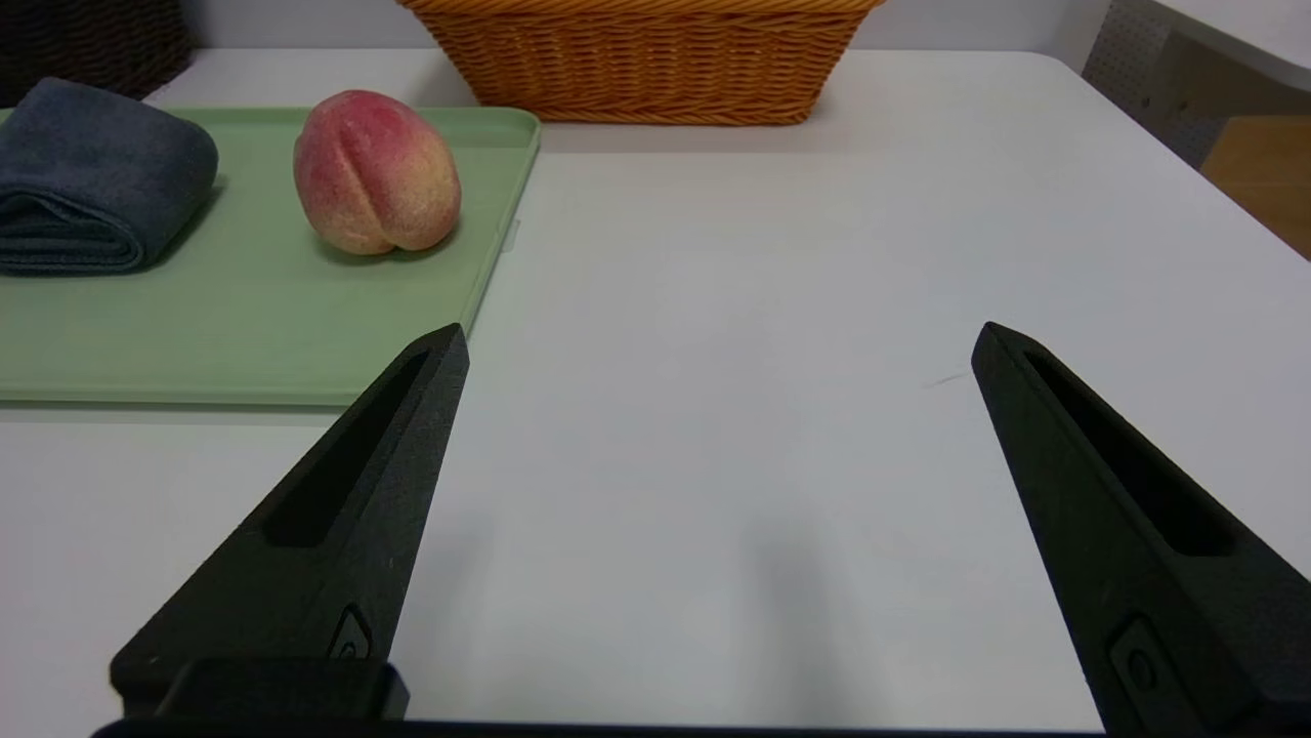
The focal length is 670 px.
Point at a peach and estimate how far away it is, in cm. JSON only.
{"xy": [375, 165], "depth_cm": 28.7}
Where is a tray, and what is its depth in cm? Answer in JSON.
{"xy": [266, 321], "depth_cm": 29.4}
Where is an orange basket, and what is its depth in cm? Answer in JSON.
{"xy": [717, 63], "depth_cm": 41.0}
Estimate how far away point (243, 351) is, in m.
0.279
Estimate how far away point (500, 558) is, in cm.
21.0
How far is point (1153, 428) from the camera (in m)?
0.249
